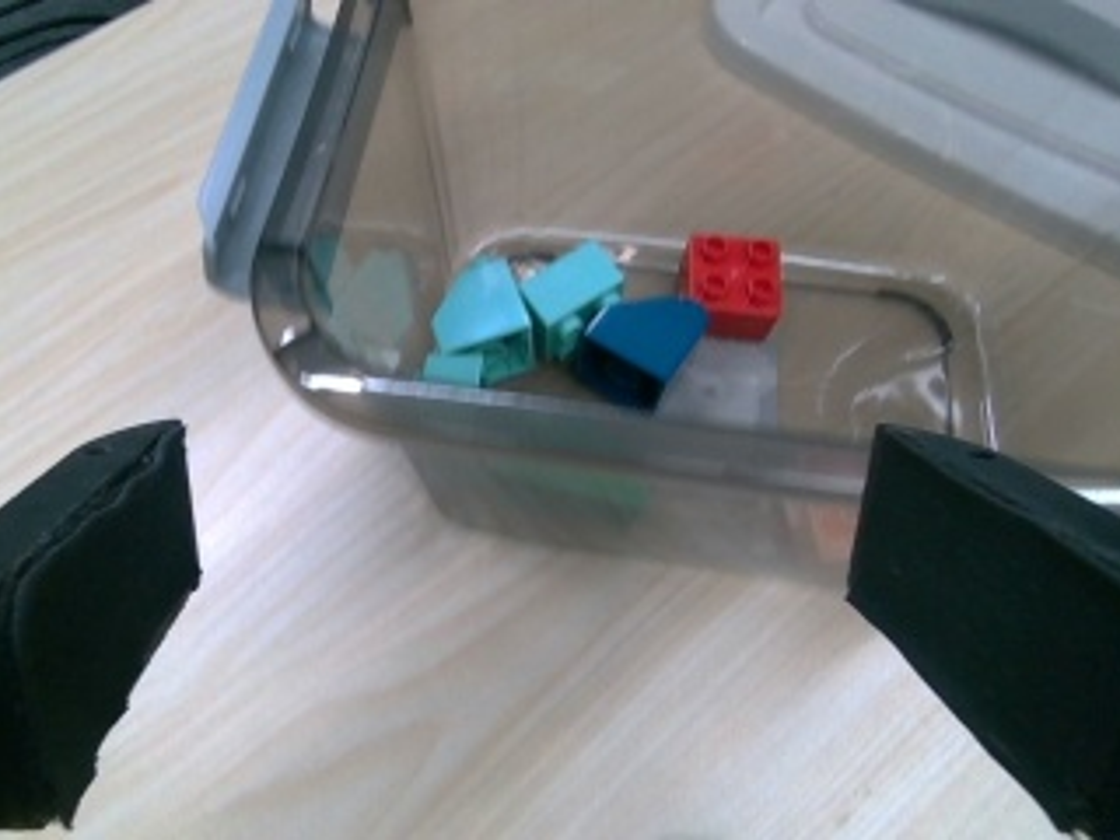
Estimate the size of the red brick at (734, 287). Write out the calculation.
True span ≈ 3.5 cm
Endpoints: (680, 287), (782, 287)
Span in the image = 782 - 680 = 102 px
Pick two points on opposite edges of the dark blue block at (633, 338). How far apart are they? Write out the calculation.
True span ≈ 3.1 cm
Endpoints: (599, 316), (678, 368)
Span in the image = sqrt((678 - 599)^2 + (368 - 316)^2) = 95 px
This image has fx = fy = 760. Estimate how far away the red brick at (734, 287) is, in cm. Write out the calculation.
Depth = focal length * true span / span in the image = 760 * 3.5 / 102 = 26.1 cm
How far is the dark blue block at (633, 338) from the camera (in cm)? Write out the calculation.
Depth = focal length * true span / span in the image = 760 * 3.1 / 95 = 24.8 cm
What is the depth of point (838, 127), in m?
0.325
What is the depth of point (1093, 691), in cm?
6.3
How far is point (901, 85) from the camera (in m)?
0.317
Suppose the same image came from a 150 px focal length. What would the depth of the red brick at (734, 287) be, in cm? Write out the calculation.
Depth = focal length * true span / span in the image = 150 * 3.5 / 102 = 5.1 cm
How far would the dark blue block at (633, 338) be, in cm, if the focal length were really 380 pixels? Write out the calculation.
Depth = focal length * true span / span in the image = 380 * 3.1 / 95 = 12.4 cm
